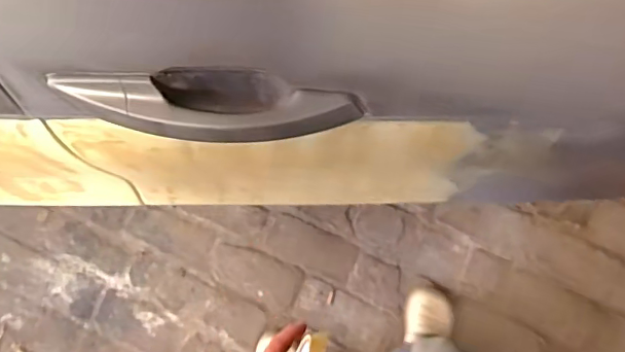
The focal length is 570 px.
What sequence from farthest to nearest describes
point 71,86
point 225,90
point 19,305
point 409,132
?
point 19,305
point 409,132
point 225,90
point 71,86

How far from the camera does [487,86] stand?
1.706 ft

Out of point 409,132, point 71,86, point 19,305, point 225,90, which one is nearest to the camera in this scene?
point 71,86

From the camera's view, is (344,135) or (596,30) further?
(344,135)

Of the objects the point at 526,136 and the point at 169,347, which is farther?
the point at 169,347

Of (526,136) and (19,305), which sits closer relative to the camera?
(526,136)

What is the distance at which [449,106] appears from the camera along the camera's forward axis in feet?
1.766

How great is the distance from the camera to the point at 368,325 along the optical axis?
4.675 ft

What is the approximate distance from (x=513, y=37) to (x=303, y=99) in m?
0.174

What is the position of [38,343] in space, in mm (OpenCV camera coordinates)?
(-690, 421, 1363)

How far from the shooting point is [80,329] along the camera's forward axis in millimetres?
1380

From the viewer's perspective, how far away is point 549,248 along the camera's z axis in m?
1.472

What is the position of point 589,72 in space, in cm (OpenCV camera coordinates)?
(22.2, -8.3, 50.0)

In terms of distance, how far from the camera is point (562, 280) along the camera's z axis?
4.840 feet

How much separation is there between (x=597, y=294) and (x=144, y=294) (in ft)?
3.654

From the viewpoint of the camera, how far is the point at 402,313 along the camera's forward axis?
1.415 m

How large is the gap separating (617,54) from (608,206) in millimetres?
1090

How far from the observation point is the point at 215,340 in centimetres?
140.8

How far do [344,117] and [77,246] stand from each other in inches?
44.35

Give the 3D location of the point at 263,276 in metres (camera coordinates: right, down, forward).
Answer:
(-0.127, 0.255, 1.446)

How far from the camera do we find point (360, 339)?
1424mm

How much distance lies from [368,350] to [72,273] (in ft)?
2.538

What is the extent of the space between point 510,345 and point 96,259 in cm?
105.9
